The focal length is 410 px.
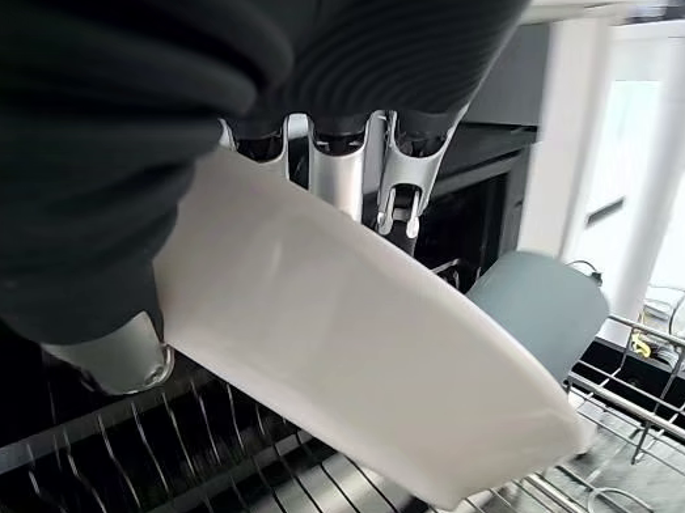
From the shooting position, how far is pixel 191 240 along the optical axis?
85 millimetres

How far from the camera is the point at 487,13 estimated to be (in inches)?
2.75

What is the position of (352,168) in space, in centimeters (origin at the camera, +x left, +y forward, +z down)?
(-0.3, 14.4, -3.0)

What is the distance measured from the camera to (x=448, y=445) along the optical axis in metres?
0.109

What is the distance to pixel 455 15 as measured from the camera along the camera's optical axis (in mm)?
68

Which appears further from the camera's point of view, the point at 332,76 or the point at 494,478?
the point at 494,478

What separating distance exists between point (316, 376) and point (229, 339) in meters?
0.023

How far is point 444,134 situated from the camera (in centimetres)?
12.3

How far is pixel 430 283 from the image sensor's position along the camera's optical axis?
9.2 centimetres

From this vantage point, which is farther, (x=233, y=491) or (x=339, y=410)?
(x=233, y=491)

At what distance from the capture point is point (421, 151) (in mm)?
130

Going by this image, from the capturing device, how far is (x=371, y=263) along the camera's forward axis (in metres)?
0.088

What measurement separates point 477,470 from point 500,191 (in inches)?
13.49

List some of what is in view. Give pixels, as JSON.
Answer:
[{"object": "white plate", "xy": [364, 361]}]

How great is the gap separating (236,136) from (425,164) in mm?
59

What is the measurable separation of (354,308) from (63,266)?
57mm

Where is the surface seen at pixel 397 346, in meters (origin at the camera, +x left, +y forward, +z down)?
(-0.012, 0.095, 0.021)
